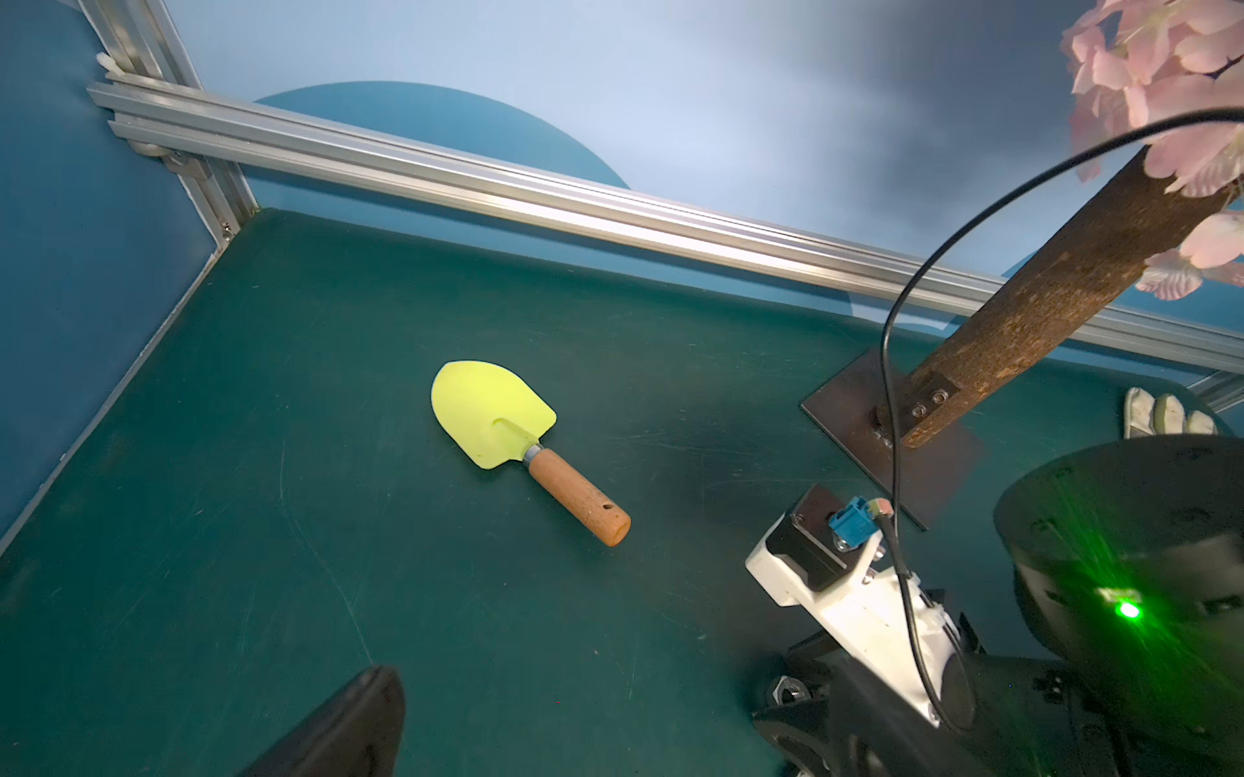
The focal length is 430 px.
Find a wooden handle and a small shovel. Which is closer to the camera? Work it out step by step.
Wooden handle: at (572, 489), depth ≈ 28.4 cm
Small shovel: at (494, 416), depth ≈ 32.5 cm
Comparison: 28.4 < 32.5
Closer: wooden handle
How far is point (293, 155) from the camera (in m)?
0.333
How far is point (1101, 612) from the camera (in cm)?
12.0
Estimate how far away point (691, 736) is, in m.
0.250
